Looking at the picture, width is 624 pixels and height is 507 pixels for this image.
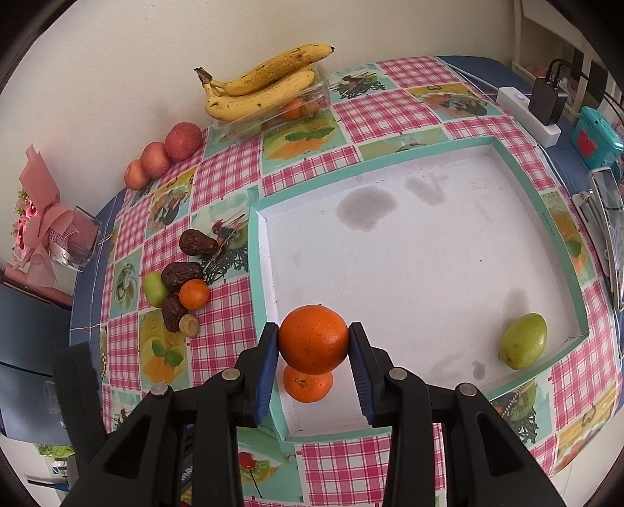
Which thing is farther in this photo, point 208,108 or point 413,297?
point 208,108

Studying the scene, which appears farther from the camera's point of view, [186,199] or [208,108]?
[186,199]

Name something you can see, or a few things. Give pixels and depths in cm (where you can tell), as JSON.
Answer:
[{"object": "white tray", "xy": [429, 273], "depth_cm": 18.7}, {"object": "mandarin", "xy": [313, 338], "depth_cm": 10.2}, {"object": "clear plastic box", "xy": [308, 101]}]

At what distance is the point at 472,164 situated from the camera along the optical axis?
202mm

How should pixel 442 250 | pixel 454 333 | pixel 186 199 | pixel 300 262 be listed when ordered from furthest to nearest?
pixel 186 199 > pixel 300 262 > pixel 442 250 > pixel 454 333

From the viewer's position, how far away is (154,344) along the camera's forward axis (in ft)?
0.864

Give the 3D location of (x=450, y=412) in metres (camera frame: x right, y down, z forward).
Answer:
(0.049, 0.050, 0.062)

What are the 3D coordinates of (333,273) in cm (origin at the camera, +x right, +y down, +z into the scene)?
(2.0, 0.4, 21.6)

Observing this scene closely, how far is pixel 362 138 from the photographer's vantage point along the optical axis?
25.2 cm

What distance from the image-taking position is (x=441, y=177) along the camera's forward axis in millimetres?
210

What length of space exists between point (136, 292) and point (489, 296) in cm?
45.8

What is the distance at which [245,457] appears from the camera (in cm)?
17.7

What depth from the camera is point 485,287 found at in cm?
16.5

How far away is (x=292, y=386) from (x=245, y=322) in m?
0.091

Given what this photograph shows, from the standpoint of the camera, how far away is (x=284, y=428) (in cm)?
16.4

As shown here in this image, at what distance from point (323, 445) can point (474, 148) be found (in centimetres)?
33.2

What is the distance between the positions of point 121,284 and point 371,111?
0.496 metres

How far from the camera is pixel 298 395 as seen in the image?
0.162 metres
